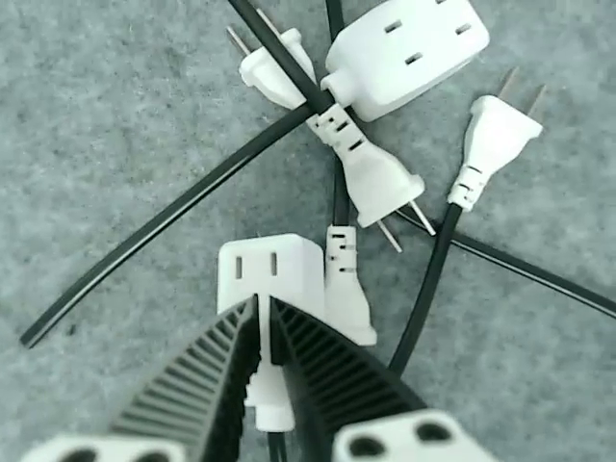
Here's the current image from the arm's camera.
- Which is more close to camera, the white outlet socket at (270, 272) or point (159, 202)?
- The white outlet socket at (270, 272) sits closer.
- the depth at the loose plugs at (379, 183), in millimetres?
- The camera is 146 mm from the loose plugs at (379, 183).
- What's the as-the-crow-flies distance from point (588, 396) to point (255, 172), in millimetres?
- 146 mm
- Guess how far point (473, 146) is from the lens. In millimetres, please.
- 158 mm.
- How far away does point (577, 306) sit from the point where this was shot, in millimetres?
- About 161 mm.
- I'd like to know the distance between point (413, 356) and point (159, 202). In millimetres, please.
- My estimate is 104 mm.
